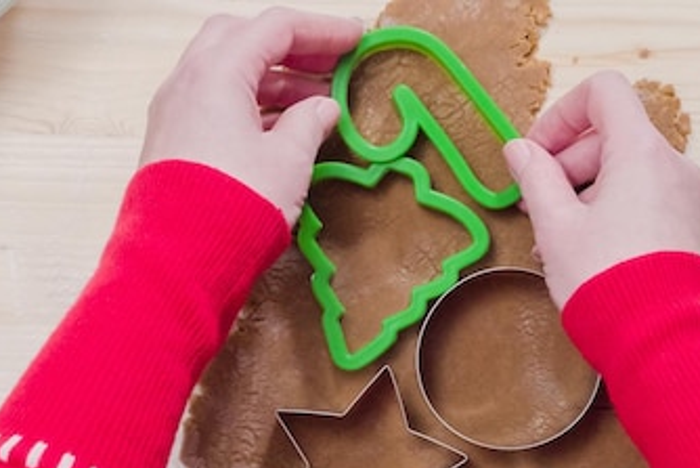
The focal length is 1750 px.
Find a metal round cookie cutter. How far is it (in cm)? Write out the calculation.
Position in the image: (501, 364)
Endpoints: (455, 286), (550, 441)
Apparent size = √((550 − 455)² + (441 − 286)²) = 182 px
Physical size ≈ 8.0 cm
Depth = focal length × physical size / apparent size = 1750 × 8.0 / 182 = 76.9 cm
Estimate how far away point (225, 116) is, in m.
0.73
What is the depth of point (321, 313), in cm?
77.6
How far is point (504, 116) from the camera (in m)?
0.77
